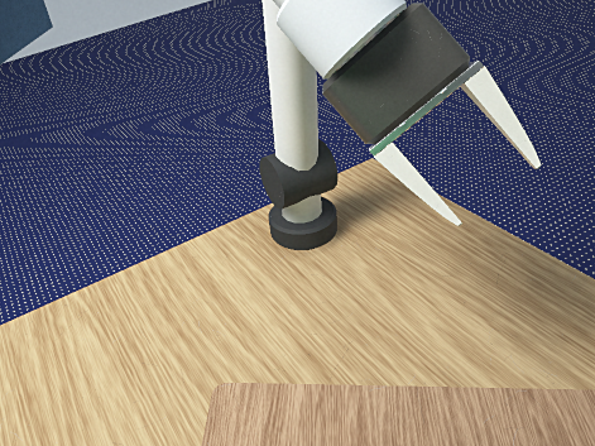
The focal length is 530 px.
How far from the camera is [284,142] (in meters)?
0.65

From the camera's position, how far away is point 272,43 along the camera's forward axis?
57.6 cm

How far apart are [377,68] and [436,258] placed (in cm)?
38.2

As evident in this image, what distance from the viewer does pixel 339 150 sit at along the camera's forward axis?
2.25 metres

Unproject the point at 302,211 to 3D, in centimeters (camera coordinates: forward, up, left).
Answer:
(71.9, 1.6, -0.5)

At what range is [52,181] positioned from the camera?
228.9cm

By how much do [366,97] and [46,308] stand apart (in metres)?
0.53

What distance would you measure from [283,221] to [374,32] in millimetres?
409

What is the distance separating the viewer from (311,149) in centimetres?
66.7

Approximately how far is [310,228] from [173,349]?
0.24 m

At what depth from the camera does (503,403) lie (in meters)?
0.54

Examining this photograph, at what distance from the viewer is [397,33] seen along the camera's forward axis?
1.213 feet

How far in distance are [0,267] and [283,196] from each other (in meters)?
1.56

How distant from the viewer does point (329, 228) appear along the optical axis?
73.1 cm

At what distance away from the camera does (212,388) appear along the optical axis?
22.30 inches

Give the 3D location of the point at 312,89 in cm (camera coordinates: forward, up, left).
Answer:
(61.7, 15.5, -1.6)

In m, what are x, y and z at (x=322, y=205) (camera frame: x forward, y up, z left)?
(0.760, 0.026, -0.034)
